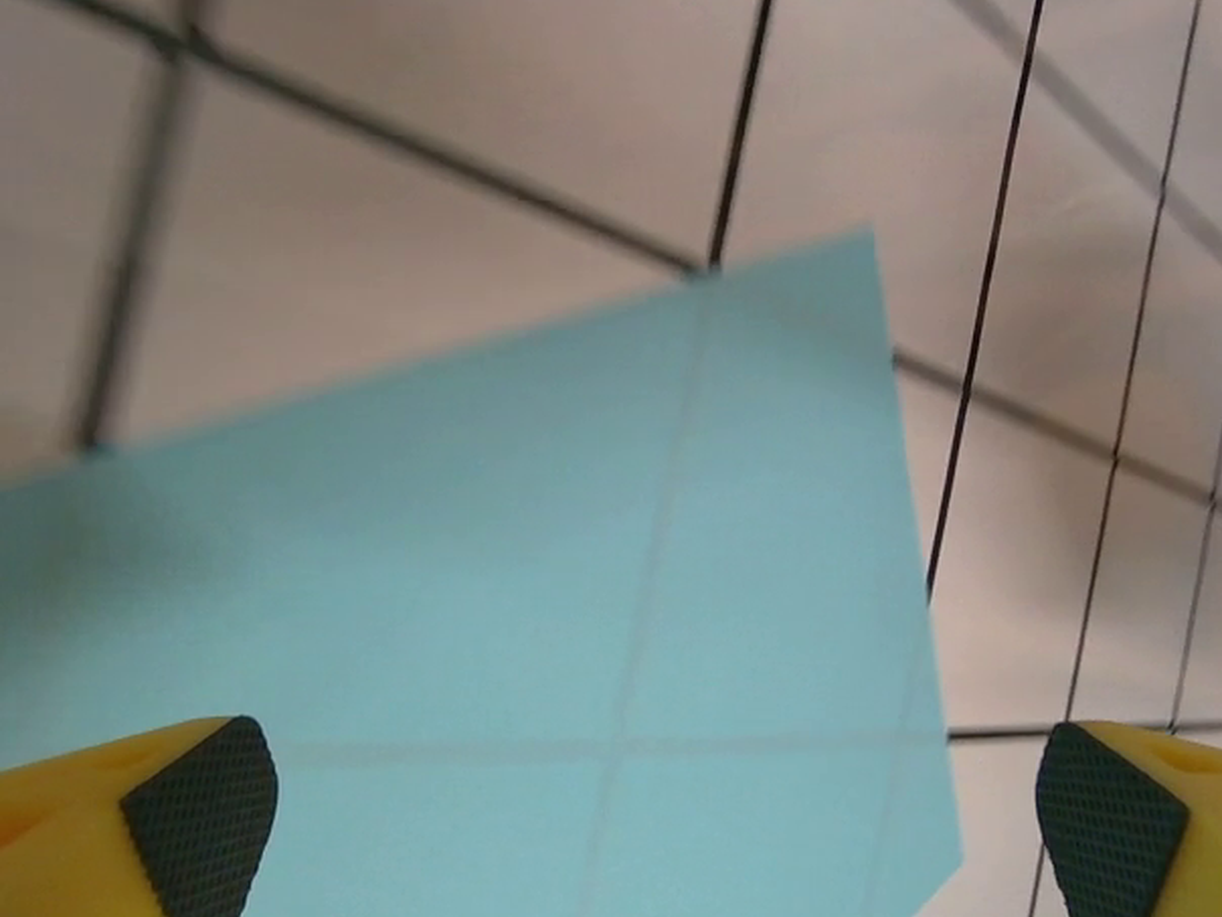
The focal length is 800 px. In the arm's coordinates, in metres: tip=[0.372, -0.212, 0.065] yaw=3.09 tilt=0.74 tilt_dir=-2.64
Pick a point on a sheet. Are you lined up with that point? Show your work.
Sheet: at (506, 622)
Where the gripper would land if lowered vertically: (445, 633)
Gap right in the image ≈ 0.012 m
Gap up in the image ≈ 0.000 m
Image right, in the arm's axes = (cos(yaw), sin(yaw)) = (cos(3.09), sin(3.09)) = (-0.999, 0.052)
Image up, in the arm's axes = (-sin(yaw), cos(yaw)) = (-0.052, -0.999)
Move = gap right × image right + gap up × image up = 0.012 × (-0.999, 0.052) + 0.000 × (-0.052, -0.999) = (-0.012, 0.001) m
Goal = tip + move = (0.372, -0.212) + (-0.012, 0.001) = (0.360, -0.211) m
Distance to move = √((-0.012)² + 0.001²) = 0.012 m
Lined up (within 0.02 m)? 0.012 < 0.02, so yes
